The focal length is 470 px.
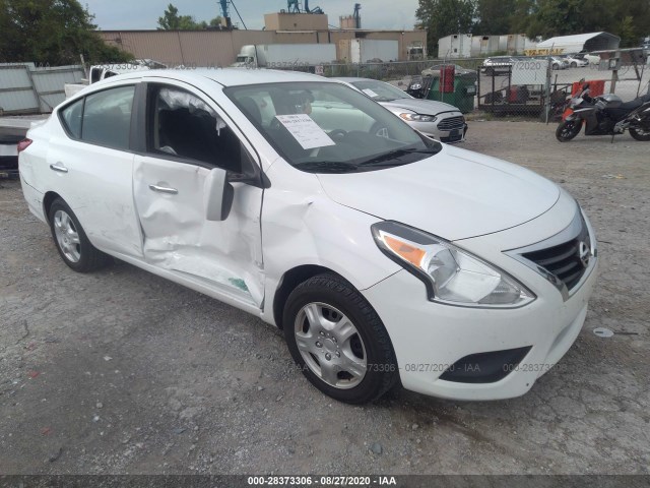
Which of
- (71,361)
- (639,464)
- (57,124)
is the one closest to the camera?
(639,464)

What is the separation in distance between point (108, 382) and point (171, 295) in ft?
3.72

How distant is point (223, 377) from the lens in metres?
2.83

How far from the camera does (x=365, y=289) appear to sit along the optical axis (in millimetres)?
2152

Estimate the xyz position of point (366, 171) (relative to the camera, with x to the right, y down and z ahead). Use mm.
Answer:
(233, -411, 2670)

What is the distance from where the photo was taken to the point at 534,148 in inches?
381

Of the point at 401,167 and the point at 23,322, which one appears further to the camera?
the point at 23,322

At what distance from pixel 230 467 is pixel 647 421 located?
205 centimetres

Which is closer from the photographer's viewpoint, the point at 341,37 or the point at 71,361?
the point at 71,361

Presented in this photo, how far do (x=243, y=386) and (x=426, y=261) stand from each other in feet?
4.48

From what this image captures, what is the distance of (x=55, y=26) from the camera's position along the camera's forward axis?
76.8 ft

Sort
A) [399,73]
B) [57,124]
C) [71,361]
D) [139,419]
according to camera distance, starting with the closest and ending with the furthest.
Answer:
[139,419]
[71,361]
[57,124]
[399,73]

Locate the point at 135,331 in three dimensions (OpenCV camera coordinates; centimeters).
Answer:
(-135, 63, 335)

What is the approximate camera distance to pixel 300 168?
257 cm

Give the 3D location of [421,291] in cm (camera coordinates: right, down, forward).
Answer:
(42, 20, 204)

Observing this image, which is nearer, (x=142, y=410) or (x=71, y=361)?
(x=142, y=410)

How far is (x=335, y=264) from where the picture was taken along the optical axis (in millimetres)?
2246

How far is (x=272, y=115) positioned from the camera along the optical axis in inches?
113

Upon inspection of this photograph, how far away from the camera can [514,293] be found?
6.75ft

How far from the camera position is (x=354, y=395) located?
7.97 ft

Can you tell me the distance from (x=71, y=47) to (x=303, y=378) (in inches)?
1063

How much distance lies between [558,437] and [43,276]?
4264 millimetres

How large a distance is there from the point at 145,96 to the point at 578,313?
2983 millimetres
